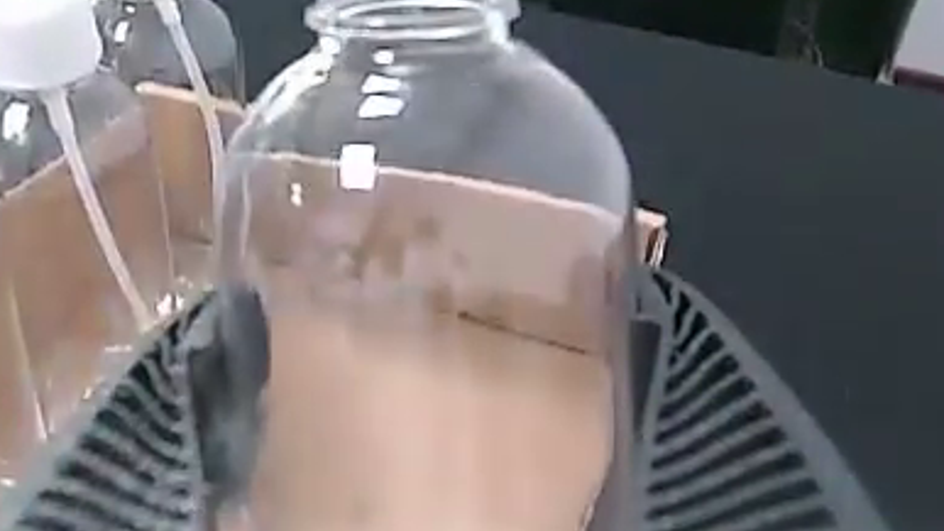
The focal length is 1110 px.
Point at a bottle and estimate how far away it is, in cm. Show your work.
Pixel: (426, 223)
Opposite edges: (227, 301), (628, 291)
Size in the image = √((628 − 227)² + (301 − 291)²) = 401 px
True size ≈ 4.1 cm
Depth = focal length × true size / size in the image = 1110 × 4.1 / 401 = 11.3 cm
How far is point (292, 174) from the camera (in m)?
0.111
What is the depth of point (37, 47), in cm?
20.9
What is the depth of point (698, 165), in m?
0.377
